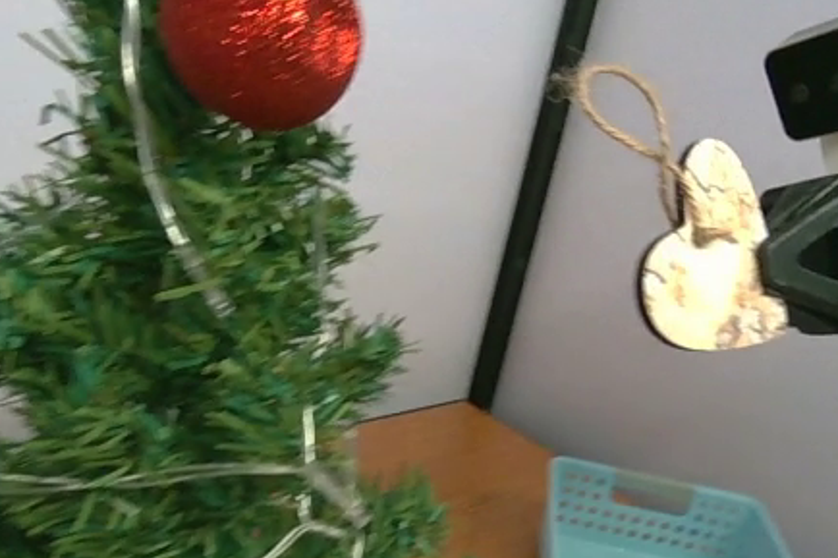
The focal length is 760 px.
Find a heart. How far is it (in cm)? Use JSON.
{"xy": [705, 300], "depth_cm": 25.4}
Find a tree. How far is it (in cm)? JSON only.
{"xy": [70, 313], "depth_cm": 22.6}
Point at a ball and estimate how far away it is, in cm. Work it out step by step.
Position in the image: (257, 16)
Edge pixels: (159, 25), (360, 25)
Span in the image = 360 - 159 = 201 px
Real span ≈ 4.8 cm
Distance from the camera = focal length * real span / span in the image = 760 * 4.8 / 201 = 18.1 cm
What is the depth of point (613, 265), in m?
0.927
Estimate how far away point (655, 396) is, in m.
0.910
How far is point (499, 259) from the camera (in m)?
1.003
